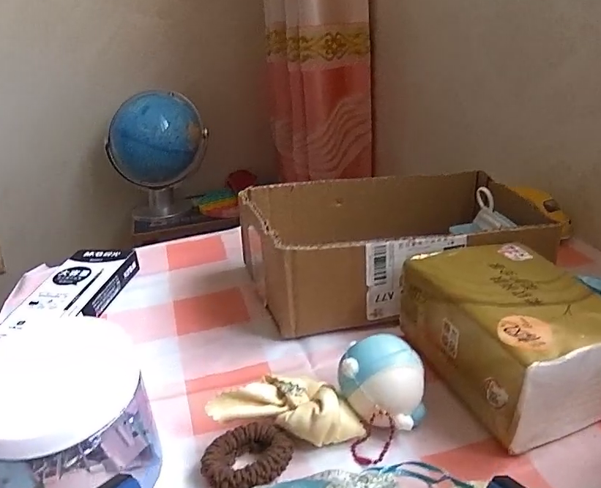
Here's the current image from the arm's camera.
(1) What distance is the surface at (416, 306) from the camera at (centimeters)?
Solution: 33.8
(2) How far off is the surface at (280, 200) from whoever took this picture (centimeters)?
Solution: 46.9
(3) Give the range difference of the surface at (0, 205) relative to the surface at (145, 369). Use centimeters.
Solution: 86.1
(4) What's the range from the camera to the surface at (311, 126) (centimeters)?
Solution: 96.5
(5) Q: distance between the surface at (311, 126) and the surface at (280, 200) (centimeters)?
Solution: 52.7
(6) depth from camera for the surface at (422, 197)
Use centimeters.
Solution: 49.7
(7) Estimate the true distance between the surface at (416, 306) and the surface at (79, 122). Use centimeters.
Solution: 111.7
